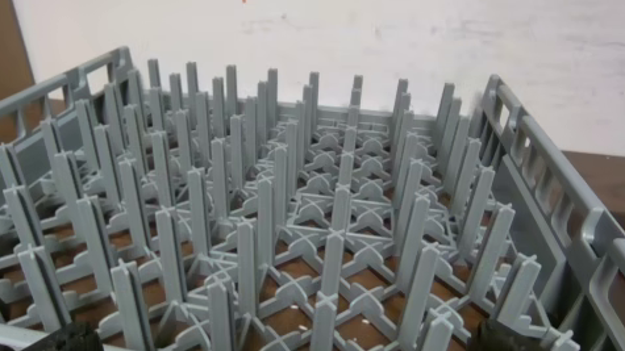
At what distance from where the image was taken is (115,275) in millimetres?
212

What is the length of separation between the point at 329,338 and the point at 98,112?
1.475 ft

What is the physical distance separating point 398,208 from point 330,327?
0.229 metres

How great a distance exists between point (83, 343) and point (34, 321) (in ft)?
0.787

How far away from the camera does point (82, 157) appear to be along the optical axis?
1.518ft

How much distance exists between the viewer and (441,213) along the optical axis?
1.338 feet

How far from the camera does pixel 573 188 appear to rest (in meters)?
0.303

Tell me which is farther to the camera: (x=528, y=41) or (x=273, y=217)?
(x=528, y=41)

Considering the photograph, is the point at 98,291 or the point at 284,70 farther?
the point at 284,70

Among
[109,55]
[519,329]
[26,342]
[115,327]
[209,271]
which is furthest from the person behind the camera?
[109,55]

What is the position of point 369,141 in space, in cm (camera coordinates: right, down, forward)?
(6.9, -4.2, 54.0)

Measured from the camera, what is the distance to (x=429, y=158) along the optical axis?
0.516 metres

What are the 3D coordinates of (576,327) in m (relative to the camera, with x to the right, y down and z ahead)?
(0.164, 0.095, 0.273)

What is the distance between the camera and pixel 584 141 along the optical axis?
0.586 meters

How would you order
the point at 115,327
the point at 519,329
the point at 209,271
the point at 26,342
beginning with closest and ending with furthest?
the point at 26,342, the point at 115,327, the point at 519,329, the point at 209,271

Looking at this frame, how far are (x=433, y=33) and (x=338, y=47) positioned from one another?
0.387ft

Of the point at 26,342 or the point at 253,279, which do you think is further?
the point at 253,279

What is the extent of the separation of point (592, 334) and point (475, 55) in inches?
15.24

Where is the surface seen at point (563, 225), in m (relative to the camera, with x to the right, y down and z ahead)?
(0.177, 0.036, 0.315)

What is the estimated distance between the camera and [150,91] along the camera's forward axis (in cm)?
56.1

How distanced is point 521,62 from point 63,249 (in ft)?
1.803

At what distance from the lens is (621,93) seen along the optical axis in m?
0.555

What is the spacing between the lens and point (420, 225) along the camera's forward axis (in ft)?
0.963
